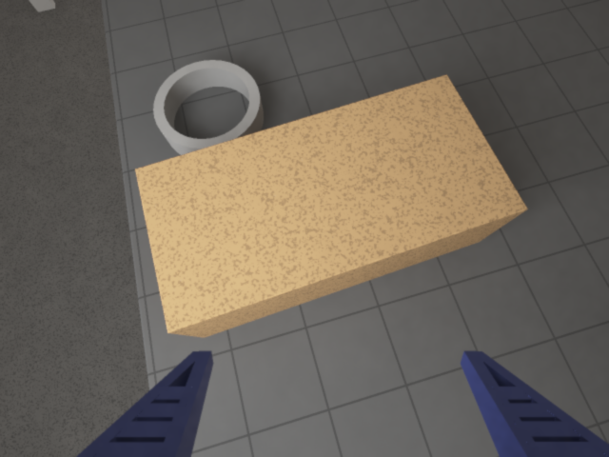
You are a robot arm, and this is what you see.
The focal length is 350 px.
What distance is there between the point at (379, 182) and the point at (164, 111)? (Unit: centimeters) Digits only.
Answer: 20
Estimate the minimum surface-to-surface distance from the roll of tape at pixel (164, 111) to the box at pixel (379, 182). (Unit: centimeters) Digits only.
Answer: 3
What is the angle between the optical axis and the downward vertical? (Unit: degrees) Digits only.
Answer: 19
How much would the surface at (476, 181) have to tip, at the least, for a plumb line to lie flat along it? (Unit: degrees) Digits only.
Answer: 90
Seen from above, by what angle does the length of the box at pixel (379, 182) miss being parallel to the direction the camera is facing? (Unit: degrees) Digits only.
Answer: 76
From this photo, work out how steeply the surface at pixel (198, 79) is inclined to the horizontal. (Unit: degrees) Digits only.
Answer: 90
